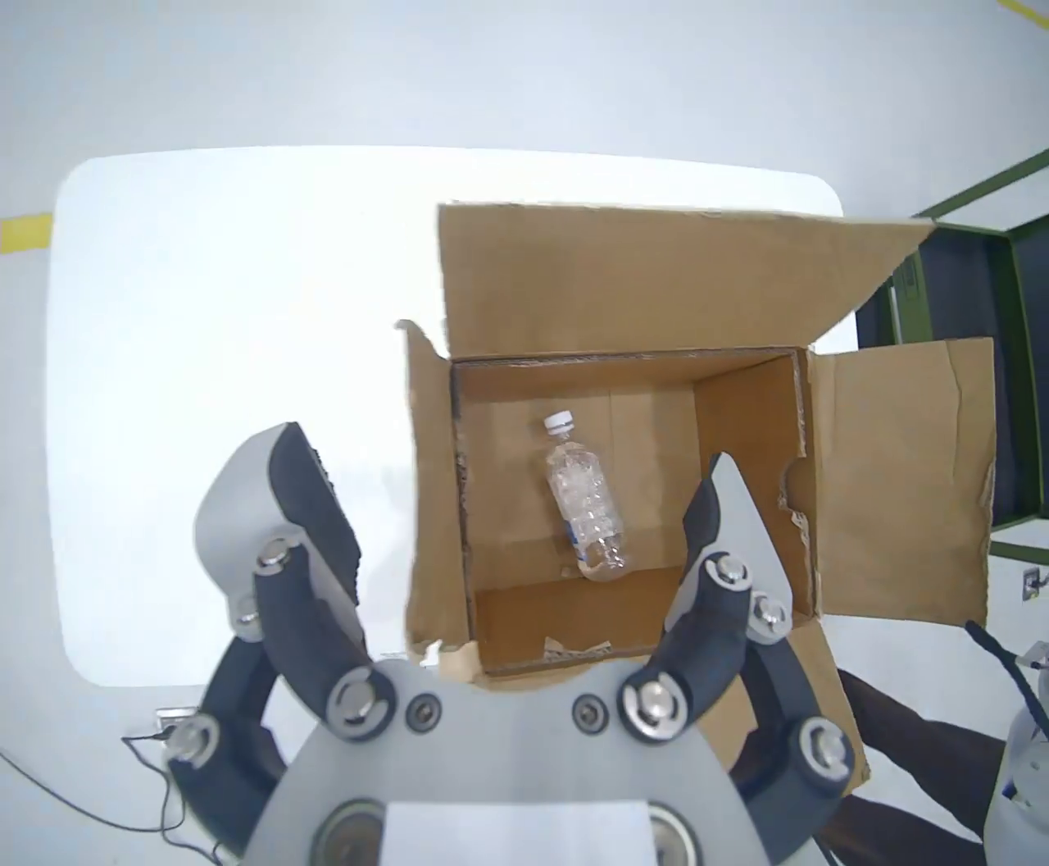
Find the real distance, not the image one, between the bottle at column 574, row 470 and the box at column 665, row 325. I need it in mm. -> 181
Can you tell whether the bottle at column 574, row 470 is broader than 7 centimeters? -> No.
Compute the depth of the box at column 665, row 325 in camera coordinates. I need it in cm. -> 27.8
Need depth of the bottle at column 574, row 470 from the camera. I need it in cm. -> 41.1
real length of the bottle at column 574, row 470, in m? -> 0.184
